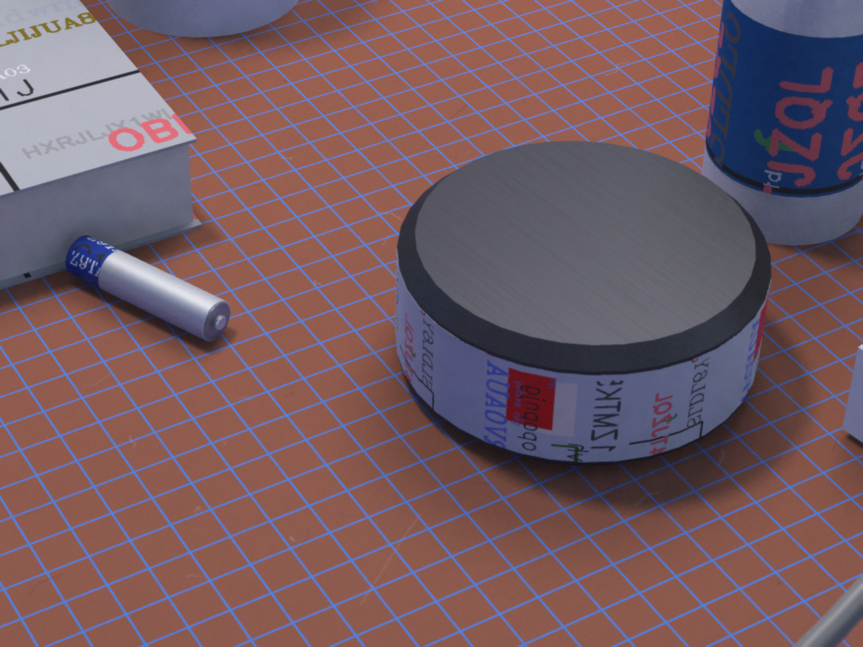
Q: I want to know how far the point at (12, 369) is from the camera.
A: Approximately 0.476 meters
Q: I want to know how far the battery at (148, 287) is from the camera.
A: Approximately 0.486 meters
Q: I want to know how far the point at (111, 103) is from the camera.
A: Approximately 0.515 meters
Q: I want to know how far the point at (390, 251) is from the camera.
A: Approximately 0.514 meters
Q: I want to know how far the point at (663, 1) is from the camera.
A: Approximately 0.613 meters
Q: I want to know how far the can at (580, 302) is from the camera.
A: Approximately 0.443 meters
Q: Give me the range from the camera to the point at (649, 526).
A: Approximately 0.440 meters
Q: How far is the point at (61, 15) from where the picture was taken?
A: Approximately 0.547 meters
